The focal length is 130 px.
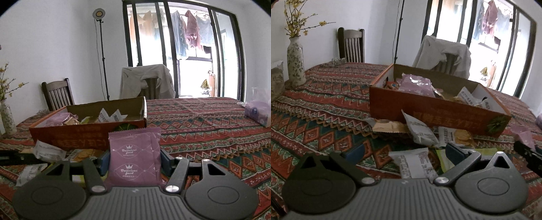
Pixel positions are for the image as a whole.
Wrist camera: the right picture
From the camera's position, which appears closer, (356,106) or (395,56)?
(356,106)

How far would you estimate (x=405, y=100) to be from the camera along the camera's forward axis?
228mm

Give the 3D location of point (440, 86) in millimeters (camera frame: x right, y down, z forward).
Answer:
(124, -92, 435)

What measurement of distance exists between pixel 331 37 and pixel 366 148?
785mm

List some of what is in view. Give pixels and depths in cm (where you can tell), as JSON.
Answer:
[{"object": "floral vase", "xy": [295, 60]}, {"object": "patterned tablecloth", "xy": [327, 101], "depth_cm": 28.6}, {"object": "dark wooden chair", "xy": [351, 45], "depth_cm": 83.1}]

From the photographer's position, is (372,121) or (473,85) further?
(473,85)

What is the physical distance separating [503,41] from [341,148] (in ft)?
13.854

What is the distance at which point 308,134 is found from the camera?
18.6 centimetres

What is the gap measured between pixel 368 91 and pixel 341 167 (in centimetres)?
31.5

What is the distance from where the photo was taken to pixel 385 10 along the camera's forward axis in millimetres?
1358

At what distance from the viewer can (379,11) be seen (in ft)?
3.969

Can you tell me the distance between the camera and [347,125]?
0.749 ft

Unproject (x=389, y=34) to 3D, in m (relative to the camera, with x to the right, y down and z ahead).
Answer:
(-0.233, -1.148, 1.602)

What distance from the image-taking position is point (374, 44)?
1.404 m

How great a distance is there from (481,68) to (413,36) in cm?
273.3

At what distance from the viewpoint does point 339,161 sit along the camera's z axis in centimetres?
7.3

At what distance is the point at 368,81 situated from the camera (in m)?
0.424

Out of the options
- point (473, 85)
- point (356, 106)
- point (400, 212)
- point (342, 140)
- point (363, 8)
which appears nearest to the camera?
point (400, 212)
